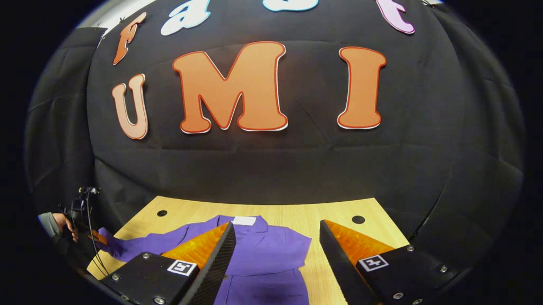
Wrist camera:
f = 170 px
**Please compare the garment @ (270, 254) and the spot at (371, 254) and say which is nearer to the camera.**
The spot at (371, 254).

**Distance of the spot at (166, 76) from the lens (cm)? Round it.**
46 cm.

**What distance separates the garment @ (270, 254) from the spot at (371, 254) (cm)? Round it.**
47 cm.

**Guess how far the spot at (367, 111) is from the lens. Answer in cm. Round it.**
49 cm.

